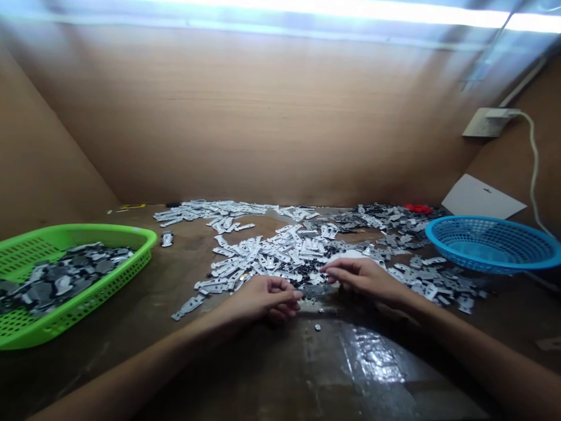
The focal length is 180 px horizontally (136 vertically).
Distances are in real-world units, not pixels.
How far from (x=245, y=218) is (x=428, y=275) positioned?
526 millimetres

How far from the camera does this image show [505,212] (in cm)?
44.2

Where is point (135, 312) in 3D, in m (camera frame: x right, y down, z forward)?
(-0.245, 0.230, 0.346)

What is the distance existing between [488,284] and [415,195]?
1.371 feet

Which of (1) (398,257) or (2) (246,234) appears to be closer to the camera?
(1) (398,257)

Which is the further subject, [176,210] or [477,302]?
[176,210]

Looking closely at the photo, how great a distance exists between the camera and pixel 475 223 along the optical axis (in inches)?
17.95

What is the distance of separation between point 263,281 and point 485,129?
766 millimetres

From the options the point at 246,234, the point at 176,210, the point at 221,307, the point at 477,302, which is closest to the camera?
the point at 221,307

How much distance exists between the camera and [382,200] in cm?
66.3

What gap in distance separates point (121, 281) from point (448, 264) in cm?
70.2

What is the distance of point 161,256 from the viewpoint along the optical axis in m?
0.470

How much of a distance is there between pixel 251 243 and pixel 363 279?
0.979 feet

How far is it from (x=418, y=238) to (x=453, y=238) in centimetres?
9.7

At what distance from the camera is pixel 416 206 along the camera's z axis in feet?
2.012

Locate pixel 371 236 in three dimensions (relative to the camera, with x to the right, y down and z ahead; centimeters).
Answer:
(26.7, 10.2, 51.3)

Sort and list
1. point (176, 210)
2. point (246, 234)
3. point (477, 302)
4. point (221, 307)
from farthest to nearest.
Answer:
1. point (176, 210)
2. point (246, 234)
3. point (477, 302)
4. point (221, 307)

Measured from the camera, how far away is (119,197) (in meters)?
0.694

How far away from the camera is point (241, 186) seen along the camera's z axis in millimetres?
652

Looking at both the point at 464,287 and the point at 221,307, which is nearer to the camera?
the point at 221,307

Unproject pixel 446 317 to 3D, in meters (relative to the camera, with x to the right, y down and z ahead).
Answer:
(0.222, 0.189, 0.223)

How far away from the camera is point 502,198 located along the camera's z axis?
1.467 ft

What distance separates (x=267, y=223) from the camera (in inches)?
23.32
